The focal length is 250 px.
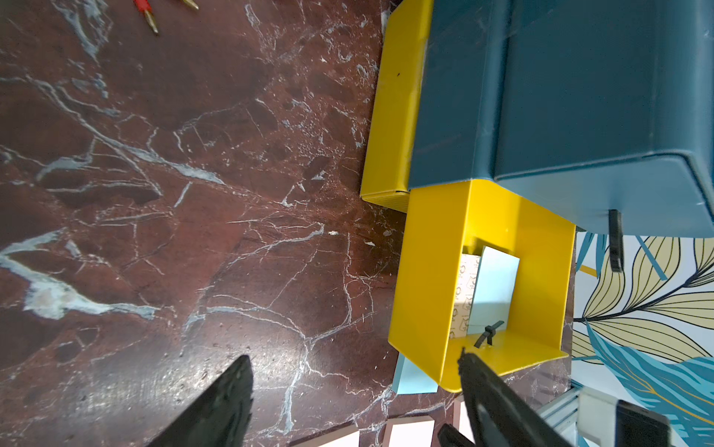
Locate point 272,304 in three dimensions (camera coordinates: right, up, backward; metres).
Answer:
(-0.078, -0.071, -0.233)

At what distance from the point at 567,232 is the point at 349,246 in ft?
0.770

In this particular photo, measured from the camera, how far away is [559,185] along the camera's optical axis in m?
0.143

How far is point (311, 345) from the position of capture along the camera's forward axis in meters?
0.254

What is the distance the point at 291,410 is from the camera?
0.243 metres

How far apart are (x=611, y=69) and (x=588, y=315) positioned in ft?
2.535

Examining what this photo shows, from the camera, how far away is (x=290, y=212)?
0.242 metres

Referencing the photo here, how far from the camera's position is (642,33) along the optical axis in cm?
10.2

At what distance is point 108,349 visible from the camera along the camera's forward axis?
0.173m

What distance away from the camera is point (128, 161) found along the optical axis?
0.586 ft

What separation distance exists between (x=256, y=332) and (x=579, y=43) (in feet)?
0.929

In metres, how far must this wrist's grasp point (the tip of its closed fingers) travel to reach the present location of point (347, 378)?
0.213

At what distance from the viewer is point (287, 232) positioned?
0.788 feet

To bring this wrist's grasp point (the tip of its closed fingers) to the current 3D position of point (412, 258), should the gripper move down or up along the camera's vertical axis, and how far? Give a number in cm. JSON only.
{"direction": "up", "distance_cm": 2.3}

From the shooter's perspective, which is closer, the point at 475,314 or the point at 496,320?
the point at 475,314

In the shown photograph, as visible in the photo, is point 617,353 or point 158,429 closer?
point 158,429

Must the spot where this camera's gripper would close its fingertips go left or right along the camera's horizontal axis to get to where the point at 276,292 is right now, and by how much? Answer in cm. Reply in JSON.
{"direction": "left", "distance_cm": 7.4}

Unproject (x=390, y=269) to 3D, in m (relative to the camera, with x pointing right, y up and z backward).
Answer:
(0.043, -0.054, -0.309)

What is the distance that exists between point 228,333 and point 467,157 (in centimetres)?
22.7

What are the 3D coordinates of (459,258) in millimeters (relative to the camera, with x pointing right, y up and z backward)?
(68, -22, -164)

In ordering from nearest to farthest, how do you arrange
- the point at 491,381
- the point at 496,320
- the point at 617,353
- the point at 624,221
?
the point at 491,381 → the point at 624,221 → the point at 496,320 → the point at 617,353

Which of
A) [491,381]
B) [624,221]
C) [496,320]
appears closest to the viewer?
[491,381]

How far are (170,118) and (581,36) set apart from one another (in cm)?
26.0

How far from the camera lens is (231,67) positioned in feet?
0.702

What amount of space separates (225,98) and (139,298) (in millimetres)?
161

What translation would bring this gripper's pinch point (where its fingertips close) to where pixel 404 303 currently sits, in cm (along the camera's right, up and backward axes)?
(3.9, -1.1, -10.9)

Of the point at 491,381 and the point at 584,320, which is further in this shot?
the point at 584,320
